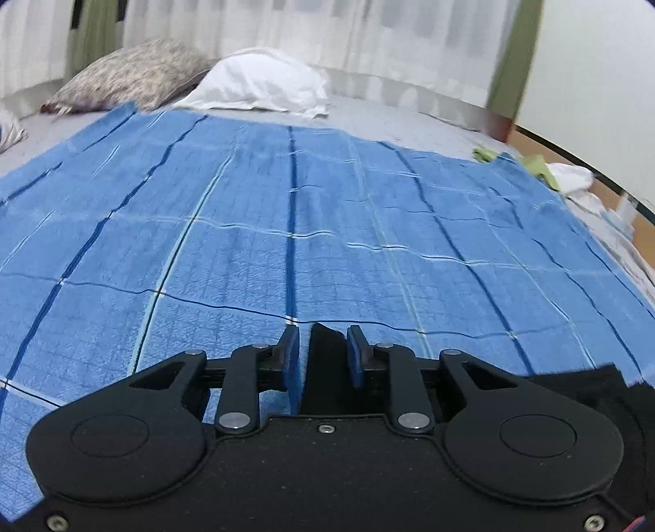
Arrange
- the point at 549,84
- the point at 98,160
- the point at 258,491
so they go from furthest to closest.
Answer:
the point at 549,84
the point at 98,160
the point at 258,491

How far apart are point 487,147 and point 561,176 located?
1.323 ft

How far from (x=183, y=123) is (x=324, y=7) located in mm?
1061

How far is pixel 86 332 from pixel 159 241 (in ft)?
0.379

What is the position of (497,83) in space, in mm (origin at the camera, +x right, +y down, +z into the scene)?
(921, -937, 1268)

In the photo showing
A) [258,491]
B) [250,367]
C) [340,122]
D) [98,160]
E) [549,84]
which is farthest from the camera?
[549,84]

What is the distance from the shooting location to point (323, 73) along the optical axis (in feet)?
4.238

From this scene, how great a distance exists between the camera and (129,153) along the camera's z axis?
39.1cm

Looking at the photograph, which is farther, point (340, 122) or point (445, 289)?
point (340, 122)

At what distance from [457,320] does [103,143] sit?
0.606m

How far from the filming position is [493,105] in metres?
1.337

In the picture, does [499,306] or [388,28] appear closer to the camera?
[499,306]

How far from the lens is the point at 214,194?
1.097 feet

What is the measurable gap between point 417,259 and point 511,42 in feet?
5.418

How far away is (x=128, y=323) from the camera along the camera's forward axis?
0.584ft

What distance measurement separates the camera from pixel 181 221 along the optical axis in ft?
0.929

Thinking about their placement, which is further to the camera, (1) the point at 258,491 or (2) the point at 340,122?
(2) the point at 340,122

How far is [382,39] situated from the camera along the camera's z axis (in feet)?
3.871

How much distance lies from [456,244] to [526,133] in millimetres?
1328

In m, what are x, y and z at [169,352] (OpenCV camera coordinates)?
(-0.100, 0.061, 0.170)

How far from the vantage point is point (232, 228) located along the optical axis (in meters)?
0.290

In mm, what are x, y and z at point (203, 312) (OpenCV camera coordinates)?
(-88, 40, 203)

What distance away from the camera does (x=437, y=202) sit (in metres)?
0.442
